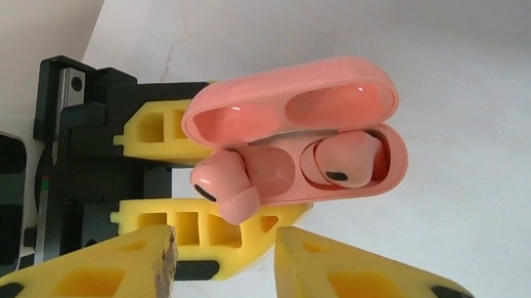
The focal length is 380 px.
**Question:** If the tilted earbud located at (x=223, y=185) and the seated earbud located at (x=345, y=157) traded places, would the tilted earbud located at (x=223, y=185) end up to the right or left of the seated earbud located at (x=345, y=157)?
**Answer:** right

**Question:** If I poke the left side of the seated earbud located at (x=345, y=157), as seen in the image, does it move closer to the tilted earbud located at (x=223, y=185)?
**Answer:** no

